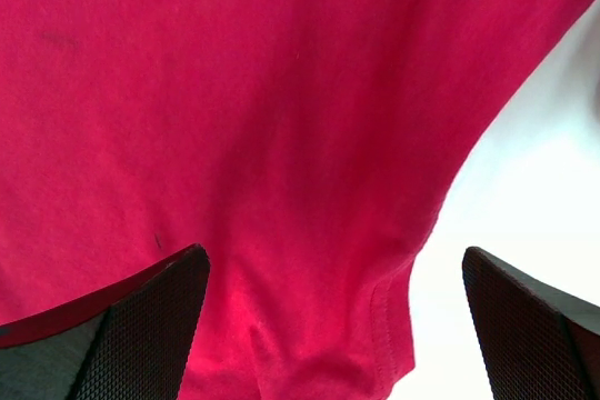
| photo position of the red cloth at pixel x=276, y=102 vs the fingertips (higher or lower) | Higher. |
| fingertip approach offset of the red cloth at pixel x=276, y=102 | 49 mm. |
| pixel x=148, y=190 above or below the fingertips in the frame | Above. |
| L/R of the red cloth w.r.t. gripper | Left. |
